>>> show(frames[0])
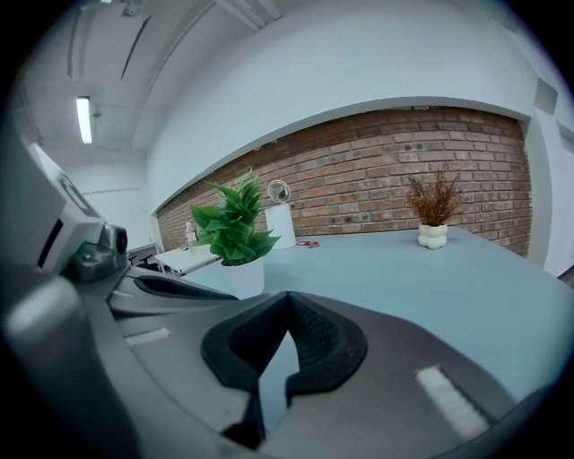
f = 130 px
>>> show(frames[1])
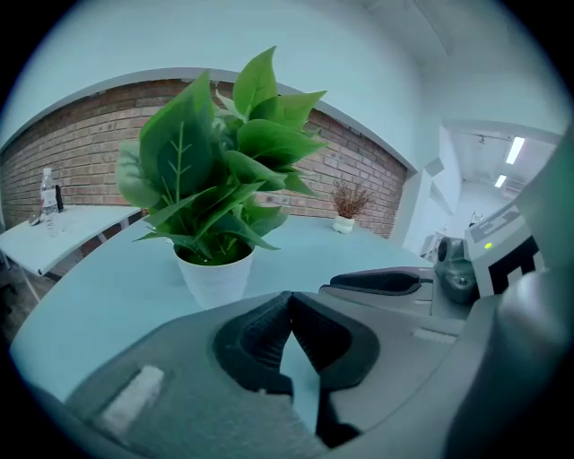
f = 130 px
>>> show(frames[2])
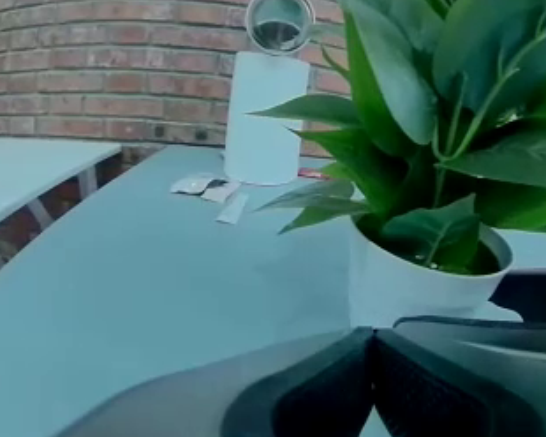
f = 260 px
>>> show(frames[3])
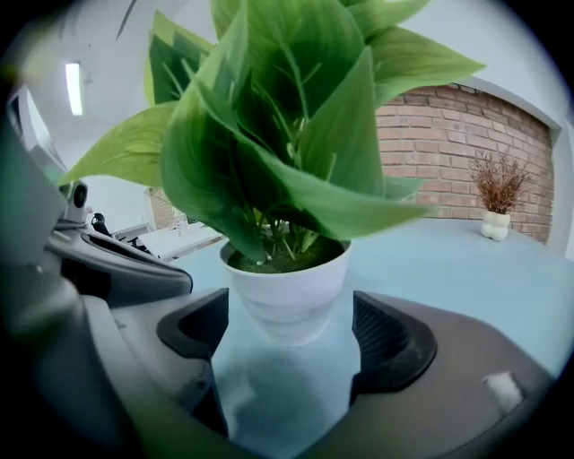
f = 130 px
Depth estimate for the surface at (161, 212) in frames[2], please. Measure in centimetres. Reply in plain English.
Somewhere near 34.9 cm.
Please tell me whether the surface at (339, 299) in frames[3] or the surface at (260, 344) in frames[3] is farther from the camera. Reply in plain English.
The surface at (339, 299) in frames[3] is the more distant one.
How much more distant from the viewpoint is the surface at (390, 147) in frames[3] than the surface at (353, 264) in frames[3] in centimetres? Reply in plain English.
Close to 22.5 cm.
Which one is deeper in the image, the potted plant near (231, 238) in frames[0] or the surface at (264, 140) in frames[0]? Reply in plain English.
the surface at (264, 140) in frames[0]
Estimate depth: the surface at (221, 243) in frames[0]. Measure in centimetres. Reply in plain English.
Maybe 24.3 cm.
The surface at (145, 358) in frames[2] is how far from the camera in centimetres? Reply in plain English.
Somewhere near 16.8 cm.
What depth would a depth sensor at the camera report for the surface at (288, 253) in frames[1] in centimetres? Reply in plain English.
About 36.0 cm.
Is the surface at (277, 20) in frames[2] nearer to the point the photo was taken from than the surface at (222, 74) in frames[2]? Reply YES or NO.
YES.
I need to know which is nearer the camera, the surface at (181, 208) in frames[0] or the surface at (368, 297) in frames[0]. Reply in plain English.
It's the surface at (368, 297) in frames[0].
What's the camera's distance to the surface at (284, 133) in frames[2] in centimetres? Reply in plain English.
About 43.9 cm from the camera.
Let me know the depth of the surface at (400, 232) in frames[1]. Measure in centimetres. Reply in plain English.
Maybe 127.5 cm.
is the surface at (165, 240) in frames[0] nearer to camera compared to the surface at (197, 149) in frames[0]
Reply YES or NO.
NO.
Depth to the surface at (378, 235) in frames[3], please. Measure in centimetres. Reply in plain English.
Estimated at 34.0 cm.
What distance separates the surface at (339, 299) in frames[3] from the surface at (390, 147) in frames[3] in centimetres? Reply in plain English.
Somewhere around 64.4 cm.
